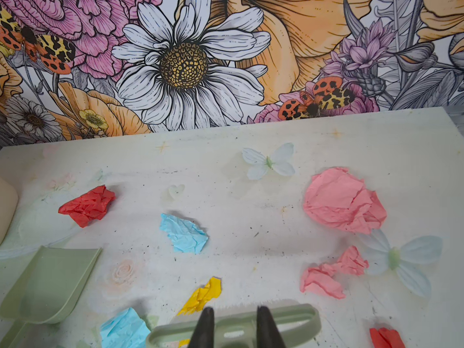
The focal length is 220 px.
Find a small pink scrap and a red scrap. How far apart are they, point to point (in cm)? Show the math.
Small pink scrap: at (318, 283), depth ≈ 28.0 cm
Red scrap: at (87, 208), depth ≈ 39.3 cm
Gap in the image plane ≈ 38.3 cm
Depth gap = 39.3 - 28.0 = 11.3 cm
Distance = sqrt(gap in the image plane^2 + depth gap^2) = sqrt(38.3^2 + 11.3^2) = 39.9 cm
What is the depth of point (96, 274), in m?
0.358
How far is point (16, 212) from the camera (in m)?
0.472
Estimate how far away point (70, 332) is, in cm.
31.5
